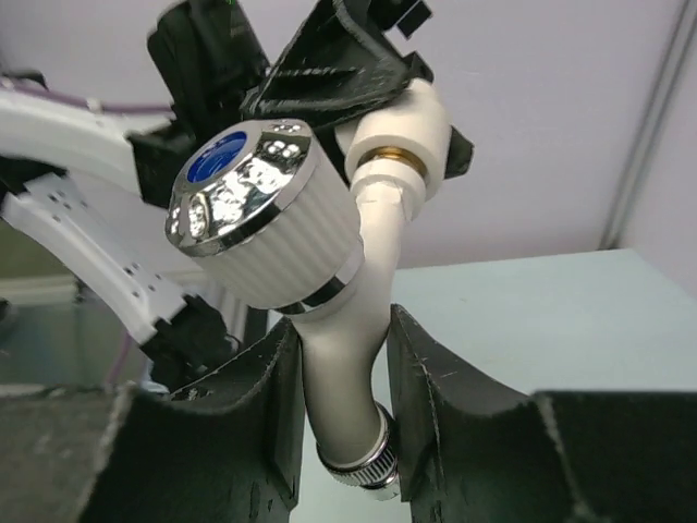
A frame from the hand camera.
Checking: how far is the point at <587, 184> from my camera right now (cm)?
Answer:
The camera is 80.5 cm from the point at <587, 184>.
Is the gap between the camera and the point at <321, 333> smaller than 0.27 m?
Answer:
yes
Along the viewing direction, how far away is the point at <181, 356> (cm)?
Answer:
Roughly 46.2 cm.
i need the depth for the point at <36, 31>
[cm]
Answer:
Roughly 55.7 cm.
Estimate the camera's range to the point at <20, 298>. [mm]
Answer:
The point at <20, 298> sits about 753 mm away.
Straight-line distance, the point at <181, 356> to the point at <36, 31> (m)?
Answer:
About 0.478 m.
